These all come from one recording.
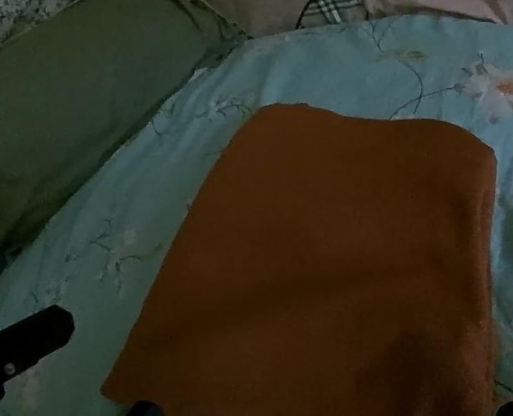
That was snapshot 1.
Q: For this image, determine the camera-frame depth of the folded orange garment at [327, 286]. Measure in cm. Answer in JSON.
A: {"value_cm": 21.6}
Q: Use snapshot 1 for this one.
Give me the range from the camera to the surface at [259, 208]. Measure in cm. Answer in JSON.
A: {"value_cm": 28.5}
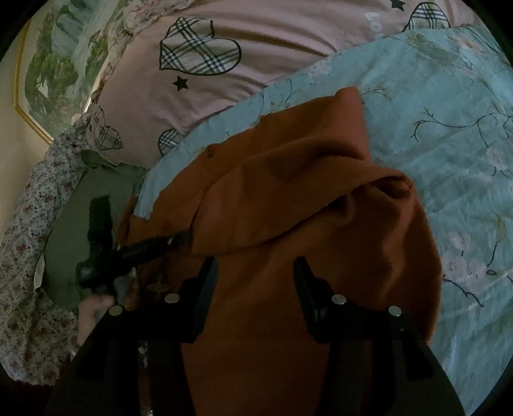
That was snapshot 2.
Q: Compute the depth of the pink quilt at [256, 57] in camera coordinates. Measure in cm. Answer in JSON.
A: {"value_cm": 33.3}
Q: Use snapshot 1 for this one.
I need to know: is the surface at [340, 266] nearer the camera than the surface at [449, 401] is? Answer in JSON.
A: {"value": false}
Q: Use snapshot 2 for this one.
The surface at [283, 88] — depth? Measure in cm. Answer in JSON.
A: {"value_cm": 35.1}
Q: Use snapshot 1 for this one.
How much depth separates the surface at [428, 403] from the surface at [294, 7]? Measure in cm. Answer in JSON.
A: {"value_cm": 47.2}
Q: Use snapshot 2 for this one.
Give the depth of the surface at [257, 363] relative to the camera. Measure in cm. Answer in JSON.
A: {"value_cm": 13.8}
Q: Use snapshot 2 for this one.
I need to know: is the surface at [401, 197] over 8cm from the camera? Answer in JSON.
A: {"value": true}
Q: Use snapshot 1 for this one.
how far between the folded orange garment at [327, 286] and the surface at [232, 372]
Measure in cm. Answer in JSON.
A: {"value_cm": 7.2}
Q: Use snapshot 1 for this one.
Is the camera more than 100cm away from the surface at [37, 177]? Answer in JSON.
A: {"value": false}
